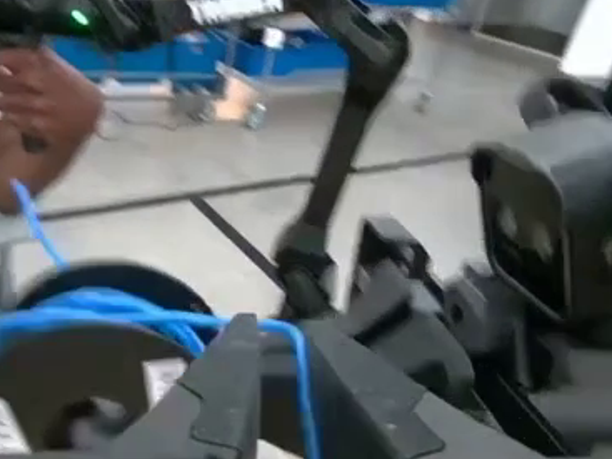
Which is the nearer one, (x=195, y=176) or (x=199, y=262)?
(x=199, y=262)

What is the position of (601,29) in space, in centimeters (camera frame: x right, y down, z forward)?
(252.7, -173.2, 510.2)

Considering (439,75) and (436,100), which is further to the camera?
(439,75)

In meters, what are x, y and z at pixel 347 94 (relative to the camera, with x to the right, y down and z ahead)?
(0.039, -0.132, 0.544)

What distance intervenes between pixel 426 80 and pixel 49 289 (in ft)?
16.423

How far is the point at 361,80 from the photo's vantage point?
525mm

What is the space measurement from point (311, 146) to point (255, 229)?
1.228 metres

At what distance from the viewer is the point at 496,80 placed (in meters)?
5.491

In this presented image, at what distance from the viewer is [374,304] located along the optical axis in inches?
6.67

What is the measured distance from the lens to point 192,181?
2.805 metres

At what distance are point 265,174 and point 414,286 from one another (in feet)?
9.544

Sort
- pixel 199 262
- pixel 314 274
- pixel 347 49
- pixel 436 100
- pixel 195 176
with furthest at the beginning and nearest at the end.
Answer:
pixel 436 100
pixel 195 176
pixel 199 262
pixel 314 274
pixel 347 49

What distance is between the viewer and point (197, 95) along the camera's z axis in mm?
3581

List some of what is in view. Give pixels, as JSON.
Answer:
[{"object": "cord", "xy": [300, 404]}]

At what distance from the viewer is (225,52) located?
3611mm

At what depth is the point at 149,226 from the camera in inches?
92.04

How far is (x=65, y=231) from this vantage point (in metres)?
2.167

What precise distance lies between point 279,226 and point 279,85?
69.17 inches
